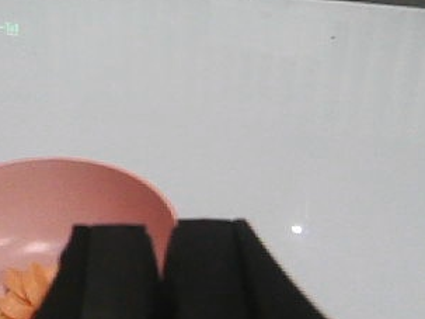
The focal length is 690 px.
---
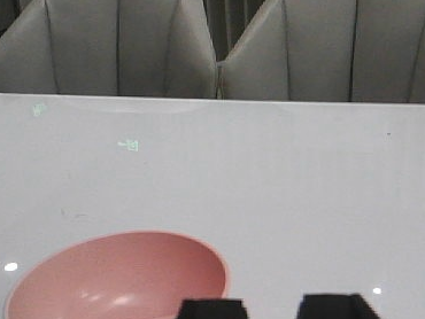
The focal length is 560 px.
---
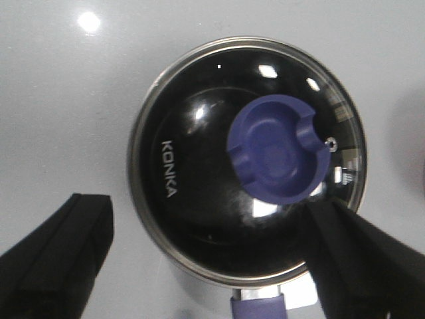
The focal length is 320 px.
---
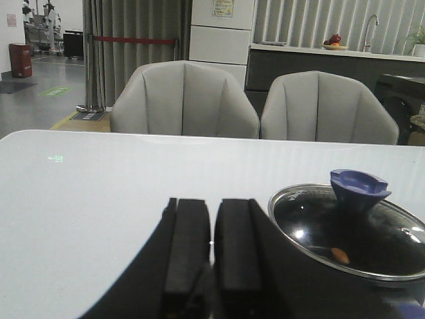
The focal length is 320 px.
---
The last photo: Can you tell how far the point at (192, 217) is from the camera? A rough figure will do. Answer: about 0.10 m
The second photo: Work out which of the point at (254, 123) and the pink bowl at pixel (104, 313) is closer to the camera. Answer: the pink bowl at pixel (104, 313)
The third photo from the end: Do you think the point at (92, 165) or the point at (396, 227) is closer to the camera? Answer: the point at (396, 227)
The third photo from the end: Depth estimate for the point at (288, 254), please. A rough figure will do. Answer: about 0.48 m
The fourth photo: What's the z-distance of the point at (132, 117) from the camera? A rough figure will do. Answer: about 1.05 m
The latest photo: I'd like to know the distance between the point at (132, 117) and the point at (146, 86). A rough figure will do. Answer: about 0.13 m
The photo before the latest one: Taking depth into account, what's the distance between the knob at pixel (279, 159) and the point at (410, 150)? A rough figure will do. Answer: about 0.24 m
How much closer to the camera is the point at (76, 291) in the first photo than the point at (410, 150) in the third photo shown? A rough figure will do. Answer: 0.26 m
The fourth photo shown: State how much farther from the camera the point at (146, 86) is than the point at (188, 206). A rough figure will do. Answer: about 0.99 m
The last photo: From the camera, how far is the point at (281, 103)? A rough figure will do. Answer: about 1.16 m
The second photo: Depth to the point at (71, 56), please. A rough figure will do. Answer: about 1.25 m
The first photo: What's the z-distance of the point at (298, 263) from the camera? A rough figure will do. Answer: about 0.42 m
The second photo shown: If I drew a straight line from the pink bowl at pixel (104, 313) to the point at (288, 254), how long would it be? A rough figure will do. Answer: about 0.17 m
